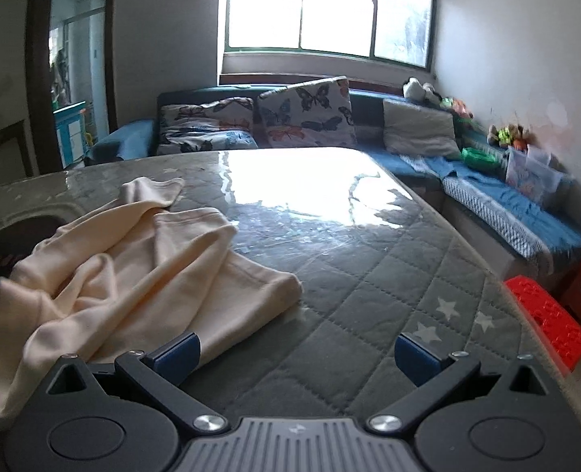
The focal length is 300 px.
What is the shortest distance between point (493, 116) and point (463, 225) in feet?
3.971

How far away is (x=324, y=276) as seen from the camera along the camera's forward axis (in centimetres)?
25.7

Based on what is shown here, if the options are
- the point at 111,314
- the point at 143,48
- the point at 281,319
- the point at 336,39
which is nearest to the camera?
the point at 111,314

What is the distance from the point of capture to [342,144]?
192.6cm

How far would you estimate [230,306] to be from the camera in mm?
219

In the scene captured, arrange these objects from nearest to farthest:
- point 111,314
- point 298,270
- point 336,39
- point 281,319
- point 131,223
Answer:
1. point 111,314
2. point 281,319
3. point 298,270
4. point 131,223
5. point 336,39

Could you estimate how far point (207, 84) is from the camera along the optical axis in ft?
6.118

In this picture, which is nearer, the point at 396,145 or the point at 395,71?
the point at 396,145

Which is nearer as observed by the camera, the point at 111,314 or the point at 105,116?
the point at 111,314

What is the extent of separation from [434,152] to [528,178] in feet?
2.361

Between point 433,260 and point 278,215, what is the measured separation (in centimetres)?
18.1

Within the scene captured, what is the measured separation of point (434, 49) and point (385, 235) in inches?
121.12

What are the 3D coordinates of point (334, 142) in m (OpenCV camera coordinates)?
(0.282, -0.615, 1.908)

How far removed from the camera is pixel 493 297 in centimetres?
24.0

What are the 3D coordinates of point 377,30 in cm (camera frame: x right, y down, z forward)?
(82.8, -205.5, 238.7)

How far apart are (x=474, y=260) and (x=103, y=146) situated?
1552mm

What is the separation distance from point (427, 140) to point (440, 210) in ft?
2.311

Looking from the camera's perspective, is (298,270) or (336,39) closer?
(298,270)

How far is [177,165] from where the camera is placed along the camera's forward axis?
51.0 cm

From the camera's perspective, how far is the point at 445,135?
1.984 meters

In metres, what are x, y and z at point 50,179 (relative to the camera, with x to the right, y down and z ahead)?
(-0.510, -0.134, 0.486)

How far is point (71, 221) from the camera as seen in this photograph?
0.305 m

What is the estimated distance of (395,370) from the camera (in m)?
0.175
